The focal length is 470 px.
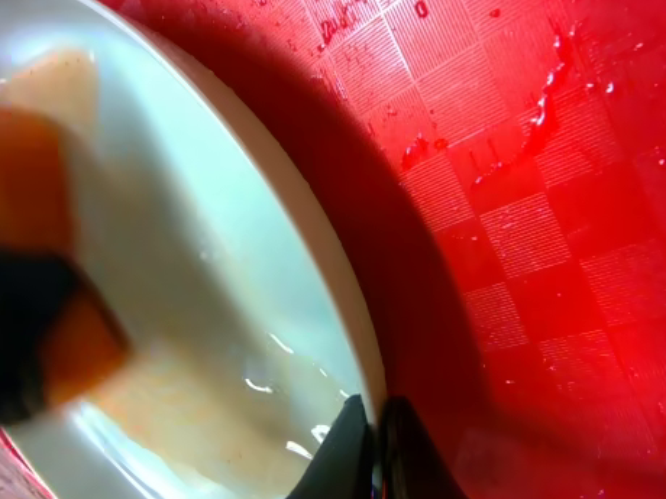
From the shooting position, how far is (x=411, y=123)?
82mm

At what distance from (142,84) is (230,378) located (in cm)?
7.7

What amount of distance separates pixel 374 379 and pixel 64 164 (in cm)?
10.8

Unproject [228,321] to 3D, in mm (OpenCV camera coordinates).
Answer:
(-26, 18, 123)

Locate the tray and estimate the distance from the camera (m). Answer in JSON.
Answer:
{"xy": [572, 275], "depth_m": 0.075}

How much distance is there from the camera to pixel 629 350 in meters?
0.074

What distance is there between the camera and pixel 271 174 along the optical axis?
0.091 meters

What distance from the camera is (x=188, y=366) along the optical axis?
0.453 ft

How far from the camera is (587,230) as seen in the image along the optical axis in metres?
0.071

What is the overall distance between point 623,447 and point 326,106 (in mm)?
83

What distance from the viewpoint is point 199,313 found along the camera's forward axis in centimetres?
12.8

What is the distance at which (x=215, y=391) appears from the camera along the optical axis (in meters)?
0.135

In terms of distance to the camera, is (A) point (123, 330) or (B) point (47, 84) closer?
(B) point (47, 84)

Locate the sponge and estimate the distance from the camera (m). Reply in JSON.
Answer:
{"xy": [23, 177], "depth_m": 0.143}

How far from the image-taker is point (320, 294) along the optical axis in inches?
4.05

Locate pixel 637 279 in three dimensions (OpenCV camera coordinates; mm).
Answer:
(48, 5, 69)

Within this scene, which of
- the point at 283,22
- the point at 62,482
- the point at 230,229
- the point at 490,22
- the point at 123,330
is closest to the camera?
the point at 490,22

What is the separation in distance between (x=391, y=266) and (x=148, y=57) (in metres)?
0.070

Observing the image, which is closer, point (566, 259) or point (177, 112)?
point (566, 259)
